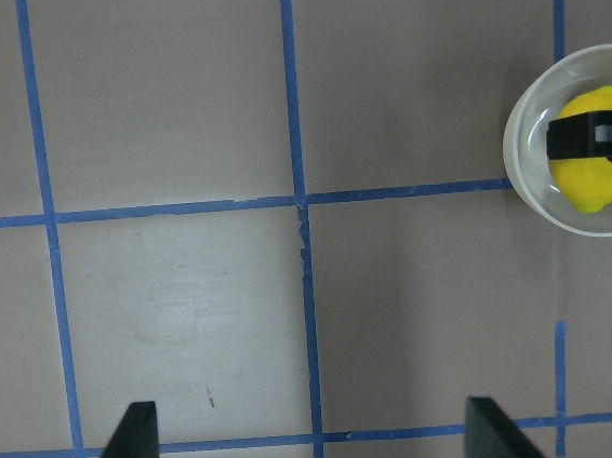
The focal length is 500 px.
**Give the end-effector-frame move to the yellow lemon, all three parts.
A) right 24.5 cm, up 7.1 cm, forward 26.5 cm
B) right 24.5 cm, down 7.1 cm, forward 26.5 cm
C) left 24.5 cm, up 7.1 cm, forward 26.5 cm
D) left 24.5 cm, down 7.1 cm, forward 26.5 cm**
A

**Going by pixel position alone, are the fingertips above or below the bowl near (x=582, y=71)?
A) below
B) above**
A

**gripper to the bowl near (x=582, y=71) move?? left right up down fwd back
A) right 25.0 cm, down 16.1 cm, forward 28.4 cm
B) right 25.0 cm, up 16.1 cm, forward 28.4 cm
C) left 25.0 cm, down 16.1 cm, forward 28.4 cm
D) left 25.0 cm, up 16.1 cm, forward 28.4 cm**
B

